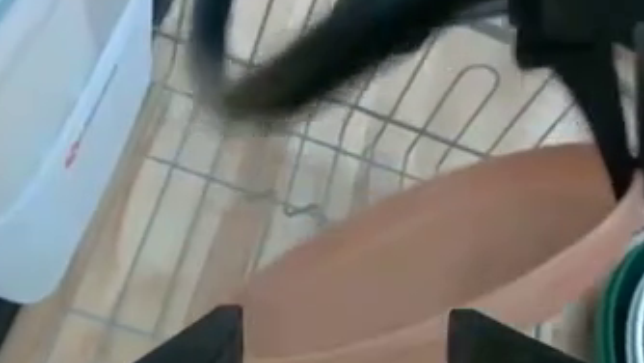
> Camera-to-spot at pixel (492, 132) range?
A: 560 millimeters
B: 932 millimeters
A
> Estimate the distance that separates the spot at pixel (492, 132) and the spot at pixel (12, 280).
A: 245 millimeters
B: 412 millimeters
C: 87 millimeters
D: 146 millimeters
B
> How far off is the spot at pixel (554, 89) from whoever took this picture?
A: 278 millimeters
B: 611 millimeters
B
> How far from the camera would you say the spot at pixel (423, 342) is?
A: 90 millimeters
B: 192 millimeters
B
